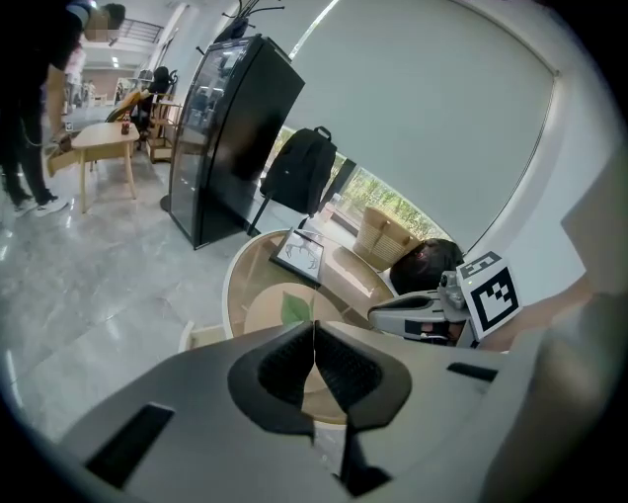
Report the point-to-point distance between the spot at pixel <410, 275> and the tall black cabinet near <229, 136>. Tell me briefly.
The distance is about 106.2 cm.

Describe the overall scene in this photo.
A wide-angle view looks past dark gripper jaws toward a round table in a bright indoor space with a shiny tiled floor. Furniture, a bag and a large pale blind over a window fill the area behind the table. A person in dark clothes stands off to the left near another table.

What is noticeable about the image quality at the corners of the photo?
The corners are darkened and the view is curved, as with a fisheye lens.

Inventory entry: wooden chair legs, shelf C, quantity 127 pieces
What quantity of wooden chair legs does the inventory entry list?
The entry lists 127 pieces.

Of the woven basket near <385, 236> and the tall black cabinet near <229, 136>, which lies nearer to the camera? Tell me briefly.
Going with the tall black cabinet.

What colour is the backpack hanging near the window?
Black.

